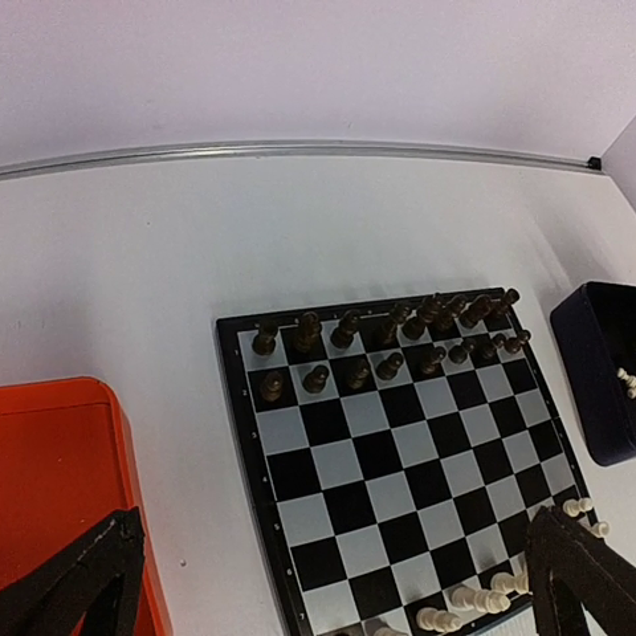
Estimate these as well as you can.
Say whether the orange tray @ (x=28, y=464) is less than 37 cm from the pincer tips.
Yes.

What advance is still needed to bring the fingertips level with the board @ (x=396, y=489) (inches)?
6.2

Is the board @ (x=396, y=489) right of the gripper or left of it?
right

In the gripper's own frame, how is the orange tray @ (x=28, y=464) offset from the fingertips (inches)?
8.5 left, 4.6 down and 4.7 forward

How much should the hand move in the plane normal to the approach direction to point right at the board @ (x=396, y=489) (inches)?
1.7 right and 6.2 down

